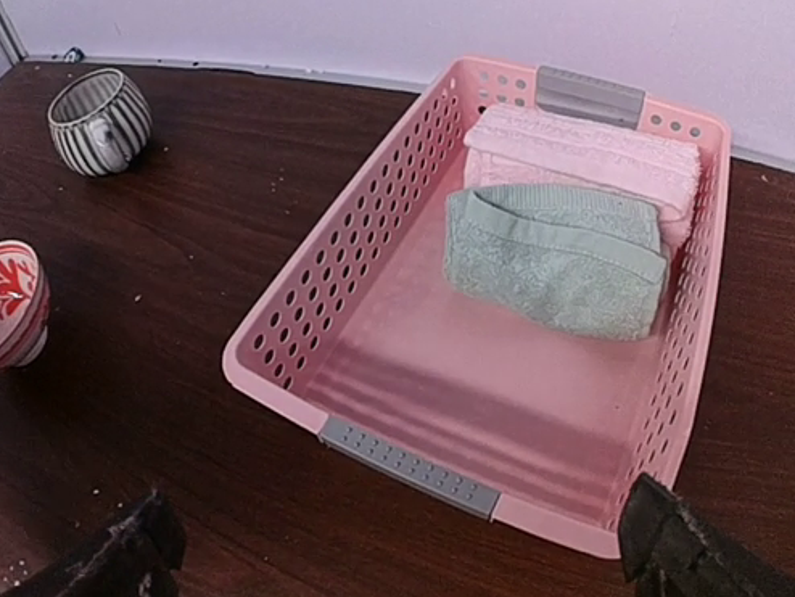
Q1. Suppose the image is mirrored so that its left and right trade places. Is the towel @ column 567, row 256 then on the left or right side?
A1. left

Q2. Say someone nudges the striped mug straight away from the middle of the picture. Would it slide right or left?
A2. left

